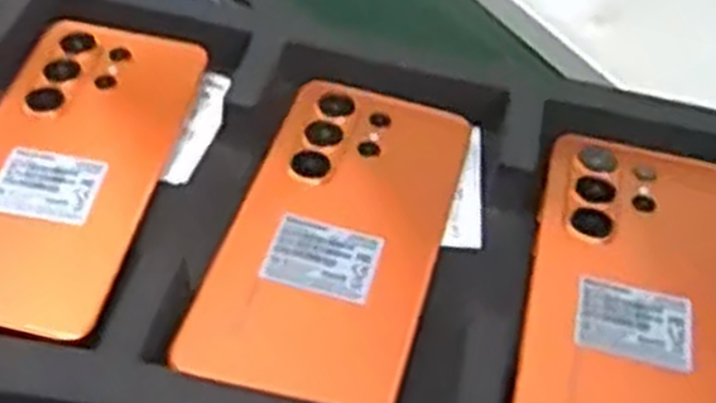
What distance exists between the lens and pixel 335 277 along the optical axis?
0.372 meters

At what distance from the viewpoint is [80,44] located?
1.467 feet

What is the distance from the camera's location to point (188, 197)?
40.8 cm

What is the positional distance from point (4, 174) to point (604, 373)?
0.237 meters

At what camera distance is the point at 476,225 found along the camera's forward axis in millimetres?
414

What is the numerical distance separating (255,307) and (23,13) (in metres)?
0.191

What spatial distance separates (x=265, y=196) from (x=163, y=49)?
0.101m

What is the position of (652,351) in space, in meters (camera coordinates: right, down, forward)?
(0.102, 0.053, 0.364)

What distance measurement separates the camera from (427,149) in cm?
43.4

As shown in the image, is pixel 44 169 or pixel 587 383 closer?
pixel 587 383

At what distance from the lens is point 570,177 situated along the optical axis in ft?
1.400

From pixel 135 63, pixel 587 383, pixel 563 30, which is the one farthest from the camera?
pixel 563 30

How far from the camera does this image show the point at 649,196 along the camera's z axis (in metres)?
0.424

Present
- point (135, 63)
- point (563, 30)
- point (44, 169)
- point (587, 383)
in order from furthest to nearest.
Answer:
point (563, 30)
point (135, 63)
point (44, 169)
point (587, 383)

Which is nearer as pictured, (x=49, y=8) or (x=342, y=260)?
(x=342, y=260)

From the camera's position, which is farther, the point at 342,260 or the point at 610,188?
the point at 610,188

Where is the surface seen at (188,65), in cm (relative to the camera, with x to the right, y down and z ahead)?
(-7.6, -6.1, 45.0)

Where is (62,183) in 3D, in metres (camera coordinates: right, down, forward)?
(-0.116, -0.007, 0.387)

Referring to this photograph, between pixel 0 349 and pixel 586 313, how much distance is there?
207 mm

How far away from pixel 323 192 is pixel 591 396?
12.9 centimetres

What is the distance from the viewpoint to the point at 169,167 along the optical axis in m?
0.414

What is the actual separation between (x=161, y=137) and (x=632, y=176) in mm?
196

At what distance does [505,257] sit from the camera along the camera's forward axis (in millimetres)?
400
